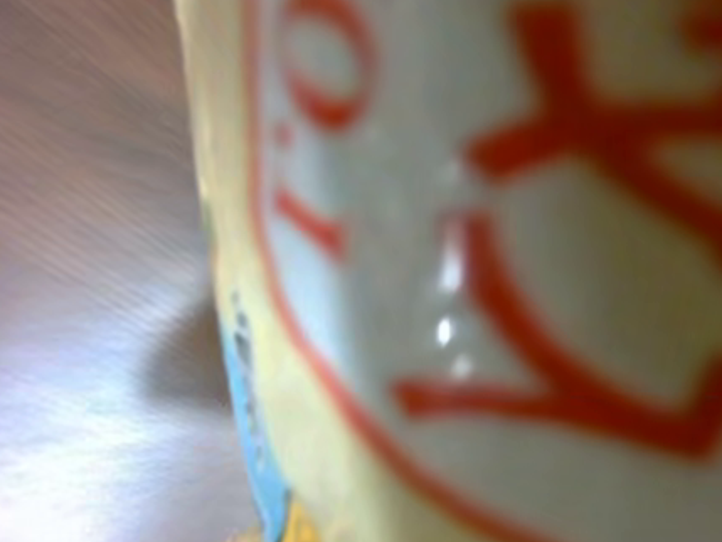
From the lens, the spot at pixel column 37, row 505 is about 6.4 inches away.
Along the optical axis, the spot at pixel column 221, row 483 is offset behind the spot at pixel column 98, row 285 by 1.9 inches.
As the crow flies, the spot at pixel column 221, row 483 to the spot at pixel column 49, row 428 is 1.9 inches.
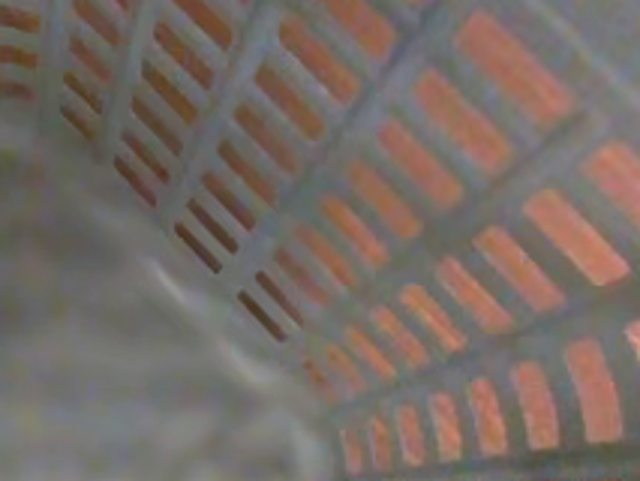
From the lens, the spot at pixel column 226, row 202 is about 13.4 inches away.
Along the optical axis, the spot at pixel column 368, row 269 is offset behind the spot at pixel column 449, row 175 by 2.3 inches.
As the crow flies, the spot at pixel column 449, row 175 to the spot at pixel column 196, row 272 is 6.7 inches.
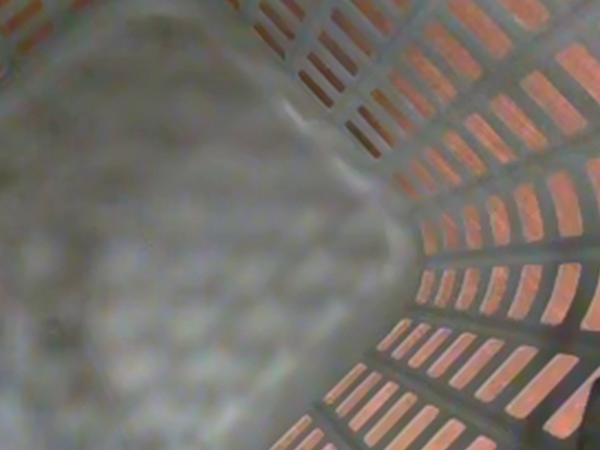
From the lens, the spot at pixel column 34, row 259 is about 14.5 inches away.
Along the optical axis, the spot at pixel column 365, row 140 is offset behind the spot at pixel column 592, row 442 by 10.9 inches.
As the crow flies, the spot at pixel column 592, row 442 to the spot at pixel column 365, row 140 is 11.3 inches.
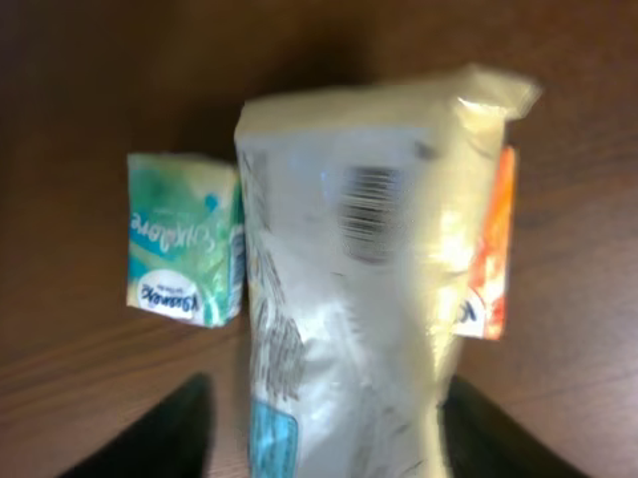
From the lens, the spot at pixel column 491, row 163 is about 5.1 inches away.
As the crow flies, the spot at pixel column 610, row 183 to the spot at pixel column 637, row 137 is 0.8 inches.
